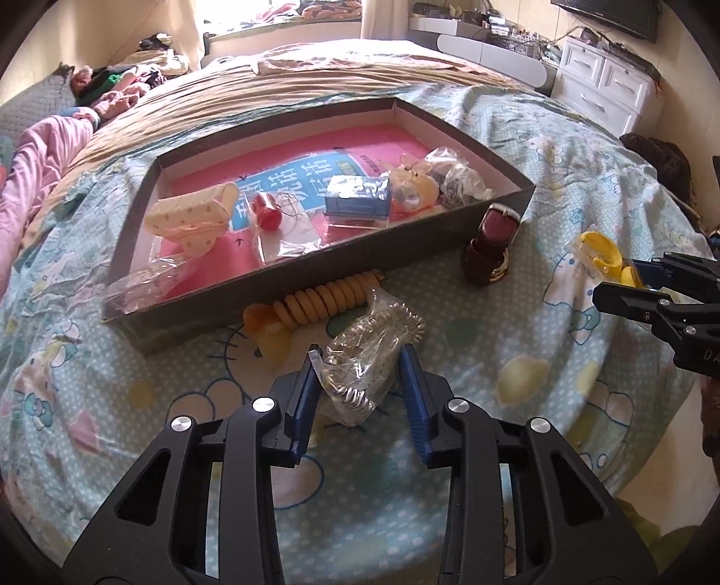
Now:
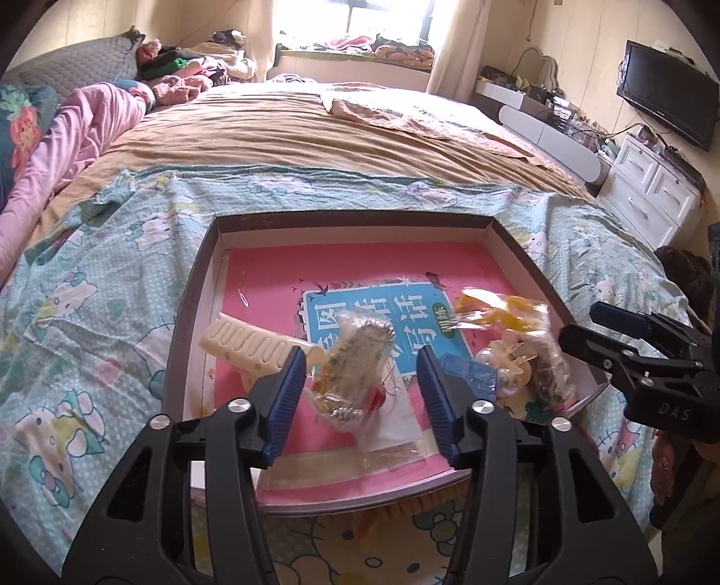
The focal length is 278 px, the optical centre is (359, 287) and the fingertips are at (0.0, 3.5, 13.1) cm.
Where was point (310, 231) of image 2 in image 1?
[231, 145]
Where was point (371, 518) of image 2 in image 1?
[267, 317]
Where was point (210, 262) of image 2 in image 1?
[154, 187]
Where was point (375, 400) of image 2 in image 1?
[271, 215]
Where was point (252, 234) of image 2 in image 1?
[186, 161]
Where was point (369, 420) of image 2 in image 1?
[270, 236]
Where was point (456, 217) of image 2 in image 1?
[361, 102]
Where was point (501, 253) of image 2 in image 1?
[412, 124]
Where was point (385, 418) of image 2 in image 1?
[287, 234]
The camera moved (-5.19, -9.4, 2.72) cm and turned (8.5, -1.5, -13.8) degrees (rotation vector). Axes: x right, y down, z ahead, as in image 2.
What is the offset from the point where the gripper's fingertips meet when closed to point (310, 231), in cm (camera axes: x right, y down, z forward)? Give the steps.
Match in image 1: (231, 145)
Lens distortion: too large to triangulate
Estimated depth ~ 25.5 cm
Right of the camera = (x - centre x) * depth / focal length = (310 - 359) * 25.5 / 278 = -4.5 cm
Down from the camera = (y - centre y) * depth / focal length = (231 - 287) * 25.5 / 278 = -5.1 cm
From the fingertips = (right, down, depth) - fingertips = (-4.5, -5.1, 25.5) - (0.0, 3.5, 13.1) = (-4.5, -8.6, 12.4) cm
Between the fingers? no
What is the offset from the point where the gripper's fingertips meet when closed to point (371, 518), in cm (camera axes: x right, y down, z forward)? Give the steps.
Match in image 1: (267, 317)
Lens distortion: too large to triangulate
Estimated depth ~ 10.7 cm
Right of the camera ~ 0.6 cm
Down from the camera ~ 12.1 cm
From the fingertips = (right, down, depth) - fingertips = (0.6, 12.1, 10.7) - (0.0, 3.5, 13.1) = (0.6, 8.6, -2.4) cm
Between the fingers? no
